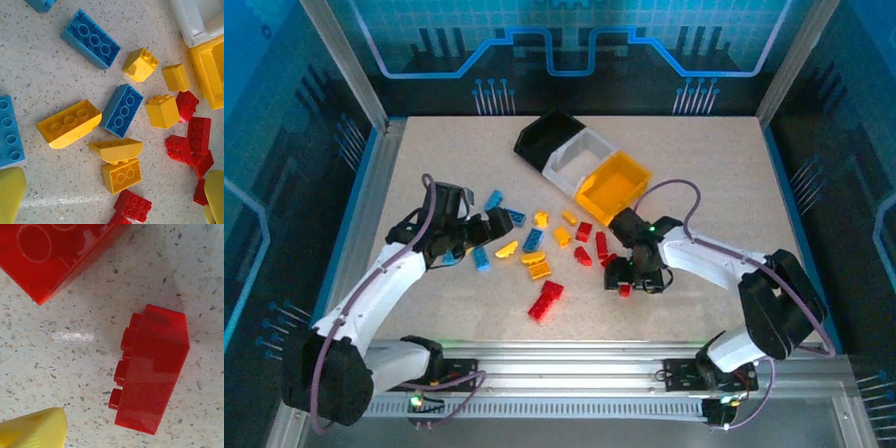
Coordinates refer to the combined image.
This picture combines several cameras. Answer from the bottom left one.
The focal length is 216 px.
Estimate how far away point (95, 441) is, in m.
0.153
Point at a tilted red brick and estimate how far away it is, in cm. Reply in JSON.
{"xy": [150, 369], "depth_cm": 8.1}
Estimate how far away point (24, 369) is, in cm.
13.1
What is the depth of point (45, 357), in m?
0.124
